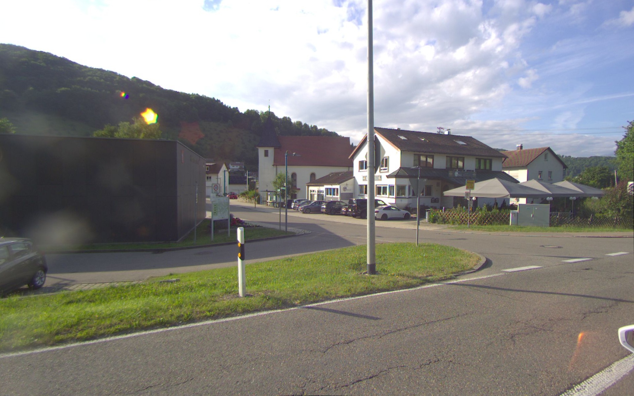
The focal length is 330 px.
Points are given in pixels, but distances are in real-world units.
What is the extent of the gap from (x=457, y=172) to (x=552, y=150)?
23201 mm

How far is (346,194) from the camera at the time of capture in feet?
145

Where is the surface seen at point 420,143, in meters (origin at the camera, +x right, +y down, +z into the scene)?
(11.71, -6.40, 37.63)

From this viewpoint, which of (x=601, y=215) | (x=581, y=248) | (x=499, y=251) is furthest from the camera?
(x=601, y=215)

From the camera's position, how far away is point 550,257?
949 centimetres

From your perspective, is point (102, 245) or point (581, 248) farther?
point (102, 245)

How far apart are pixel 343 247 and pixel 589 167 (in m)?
44.2

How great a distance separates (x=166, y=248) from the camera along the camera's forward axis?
16.1 metres

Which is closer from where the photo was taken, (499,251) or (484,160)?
(499,251)

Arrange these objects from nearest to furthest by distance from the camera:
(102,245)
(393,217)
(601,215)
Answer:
(102,245)
(601,215)
(393,217)

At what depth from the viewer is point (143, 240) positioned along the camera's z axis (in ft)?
60.3

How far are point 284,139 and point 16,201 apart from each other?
55660mm

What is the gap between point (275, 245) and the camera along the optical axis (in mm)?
15312

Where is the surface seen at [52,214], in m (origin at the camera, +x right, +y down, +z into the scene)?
(-14.43, 0.76, 17.53)

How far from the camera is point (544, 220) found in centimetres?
2247

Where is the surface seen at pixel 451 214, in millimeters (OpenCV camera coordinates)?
(10818, 1112, 26711)

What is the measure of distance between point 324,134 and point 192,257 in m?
60.9

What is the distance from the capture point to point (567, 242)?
45.1 feet

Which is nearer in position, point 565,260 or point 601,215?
point 565,260

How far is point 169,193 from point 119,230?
335cm

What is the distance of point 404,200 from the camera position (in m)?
34.3

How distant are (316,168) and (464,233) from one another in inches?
2007

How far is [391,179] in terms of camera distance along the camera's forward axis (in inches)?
1356
